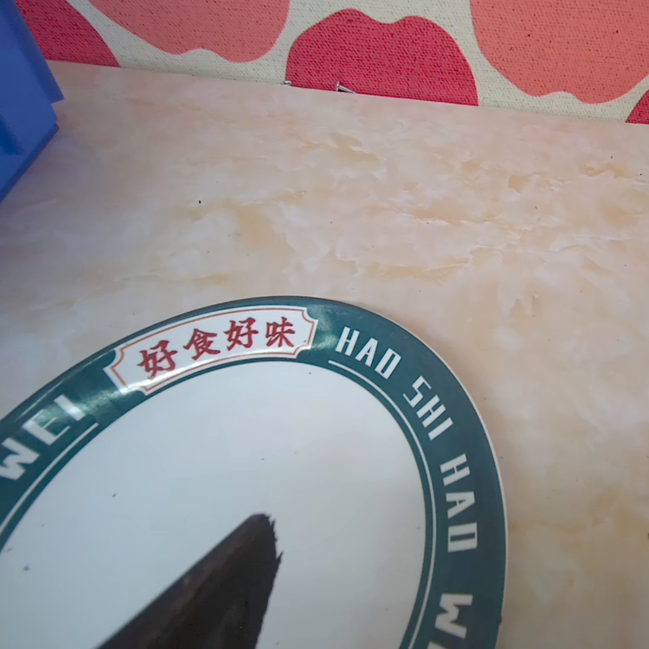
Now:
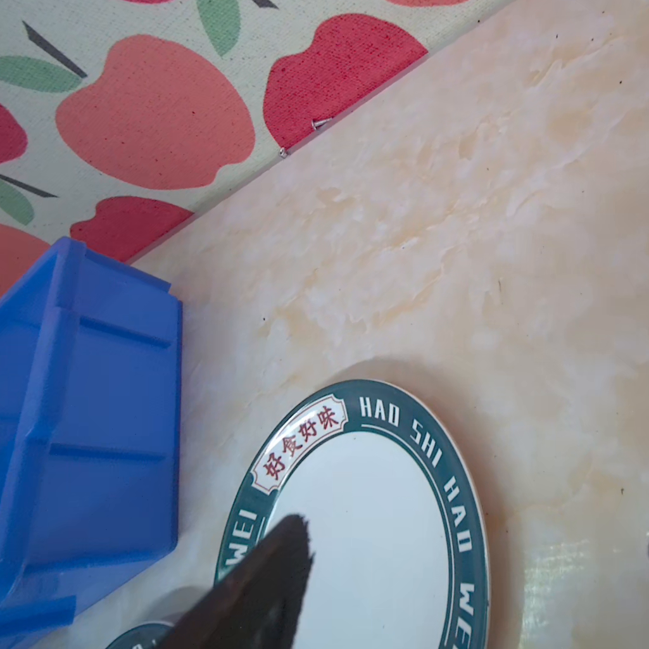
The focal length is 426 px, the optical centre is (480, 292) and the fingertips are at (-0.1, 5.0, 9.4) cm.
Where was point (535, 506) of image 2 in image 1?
[545, 527]
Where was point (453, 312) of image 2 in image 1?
[475, 300]
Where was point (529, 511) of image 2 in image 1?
[536, 531]
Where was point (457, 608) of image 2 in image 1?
[429, 627]
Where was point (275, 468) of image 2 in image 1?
[157, 363]
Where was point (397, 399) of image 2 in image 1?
[404, 346]
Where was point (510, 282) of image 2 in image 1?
[546, 302]
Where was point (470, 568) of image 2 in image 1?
[469, 573]
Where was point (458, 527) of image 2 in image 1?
[453, 519]
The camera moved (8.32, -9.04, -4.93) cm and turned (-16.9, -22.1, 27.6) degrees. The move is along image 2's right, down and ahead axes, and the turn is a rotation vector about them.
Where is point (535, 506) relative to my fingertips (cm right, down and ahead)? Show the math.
Match in image 1: (545, 527)
Lens distortion: small
With the camera's turn undone = (545, 527) rotated by (16.9, 22.1, -27.6) degrees = (798, 313)
Disparity in x = 798 − 535 = 263 px
Pixels from centre = 798 − 480 = 318 px
Depth = (focal length × move right − pixels from centre × move ahead) ÷ disparity = (426 × 8.32 − 318 × (-4.93)) ÷ 263 = (3544.32 − (-1567.74)) ÷ 263 = 5112.06 ÷ 263 = 19.4 cm
Right of the camera ≈ 2.5 cm
Down from the camera ≈ 9.1 cm
Offset = (right, down, depth) − fingertips = (2.5, 9.1, 19.4) − (-0.1, 5.0, 9.4) = (2.6, 4.1, 10.0) cm
Between the fingers? no
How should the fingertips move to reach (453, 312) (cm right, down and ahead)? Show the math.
Match in image 1: (475, 300)
Lens distortion: small
With the camera's turn undone = (475, 300) rotated by (16.9, 22.1, -27.6) degrees = (617, 130)
Disparity in y = 130 − 312 = -182 px
Pixels from centre = 130 − 292 = -162 px
Depth = (focal length × move down − pixels from centre × move ahead) ÷ disparity = (426 × (-9.04) − (-162) × (-4.93)) ÷ (-182) = (-3851.04 − 798.66) ÷ (-182) = -4649.7 ÷ (-182) = 25.5 cm
Right of the camera = (x − centre x) × depth ÷ focal length = (453 − 480) × 25.5 ÷ 426 = -1.6 cm
Down from the camera = (y − centre y) × depth ÷ focal length = (312 − 292) × 25.5 ÷ 426 = 1.2 cm
Offset = (right, down, depth) − fingertips = (-1.6, 1.2, 25.5) − (-0.1, 5.0, 9.4) = (-1.5, -3.8, 16.1) cm
Between the fingers? no
